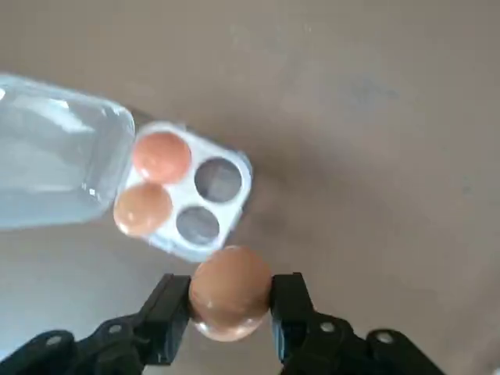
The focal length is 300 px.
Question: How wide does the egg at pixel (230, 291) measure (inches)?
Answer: About 1.3 in

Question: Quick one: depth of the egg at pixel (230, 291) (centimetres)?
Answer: About 11.8 cm

